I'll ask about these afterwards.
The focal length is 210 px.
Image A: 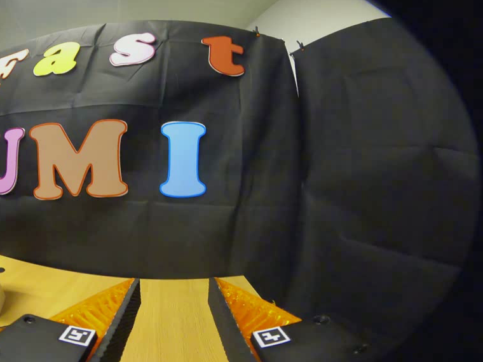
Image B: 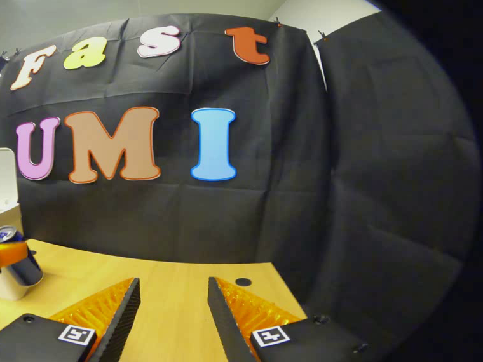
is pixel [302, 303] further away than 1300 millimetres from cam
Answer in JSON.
{"estimate": false}
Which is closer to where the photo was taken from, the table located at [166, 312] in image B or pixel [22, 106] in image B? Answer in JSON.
{"estimate": "table located at [166, 312] in image B"}
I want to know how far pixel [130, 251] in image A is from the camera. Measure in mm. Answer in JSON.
{"estimate_mm": 598}
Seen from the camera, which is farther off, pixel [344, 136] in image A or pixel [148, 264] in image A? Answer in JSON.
{"estimate": "pixel [344, 136] in image A"}
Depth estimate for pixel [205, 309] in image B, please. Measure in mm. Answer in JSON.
{"estimate_mm": 418}
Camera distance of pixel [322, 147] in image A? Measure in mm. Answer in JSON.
{"estimate_mm": 829}
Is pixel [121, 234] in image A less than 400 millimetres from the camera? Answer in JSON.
{"estimate": false}
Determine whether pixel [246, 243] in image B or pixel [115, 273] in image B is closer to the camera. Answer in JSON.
{"estimate": "pixel [115, 273] in image B"}
